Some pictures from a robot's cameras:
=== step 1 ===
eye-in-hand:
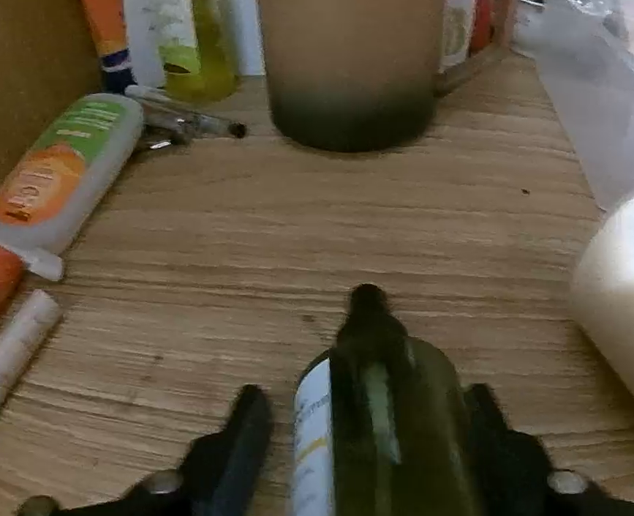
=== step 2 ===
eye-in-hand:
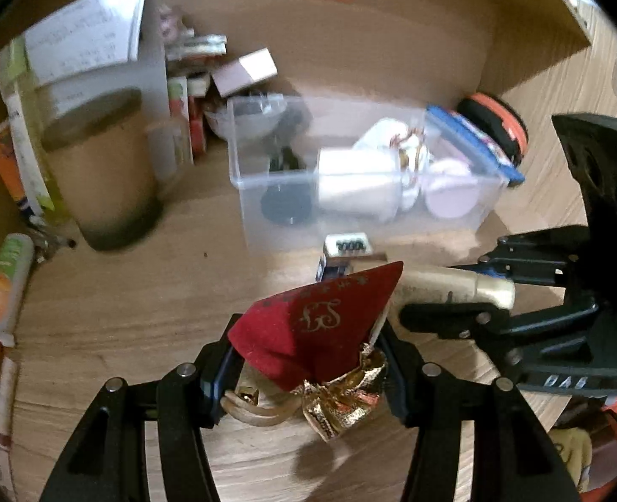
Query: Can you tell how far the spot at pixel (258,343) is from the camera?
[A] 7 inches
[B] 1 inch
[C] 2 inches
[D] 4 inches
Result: D
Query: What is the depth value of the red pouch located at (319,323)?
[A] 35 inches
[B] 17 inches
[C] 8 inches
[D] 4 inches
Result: D
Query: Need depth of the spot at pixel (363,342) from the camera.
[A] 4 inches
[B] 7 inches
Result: A
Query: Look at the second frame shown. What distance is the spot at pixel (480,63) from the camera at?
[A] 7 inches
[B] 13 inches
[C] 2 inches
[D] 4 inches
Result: B
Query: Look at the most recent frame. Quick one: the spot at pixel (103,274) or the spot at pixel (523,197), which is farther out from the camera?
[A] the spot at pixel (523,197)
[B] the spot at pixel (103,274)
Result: A
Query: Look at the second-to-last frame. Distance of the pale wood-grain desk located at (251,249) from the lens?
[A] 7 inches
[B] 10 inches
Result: A
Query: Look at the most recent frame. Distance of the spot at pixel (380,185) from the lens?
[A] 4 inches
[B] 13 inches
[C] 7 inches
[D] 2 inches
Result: C
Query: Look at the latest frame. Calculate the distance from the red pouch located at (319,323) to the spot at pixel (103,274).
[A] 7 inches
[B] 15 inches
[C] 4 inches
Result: A
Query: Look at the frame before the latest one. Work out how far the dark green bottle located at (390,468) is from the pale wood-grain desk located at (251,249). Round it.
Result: 5 inches
